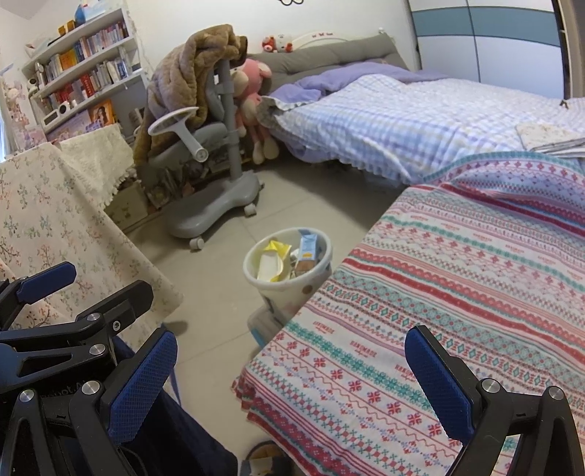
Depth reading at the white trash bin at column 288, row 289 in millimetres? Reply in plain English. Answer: The white trash bin at column 288, row 289 sits about 476 mm away.
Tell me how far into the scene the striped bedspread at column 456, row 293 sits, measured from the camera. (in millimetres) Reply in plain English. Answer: 343 mm from the camera.
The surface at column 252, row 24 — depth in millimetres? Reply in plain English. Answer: Roughly 1468 mm.
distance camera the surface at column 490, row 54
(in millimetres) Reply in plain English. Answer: Estimated at 1455 mm.
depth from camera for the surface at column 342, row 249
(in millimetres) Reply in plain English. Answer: 996 mm from the camera.
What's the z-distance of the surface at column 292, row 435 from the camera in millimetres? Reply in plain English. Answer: The camera is 274 mm from the surface at column 292, row 435.
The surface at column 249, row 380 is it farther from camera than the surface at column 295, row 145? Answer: No
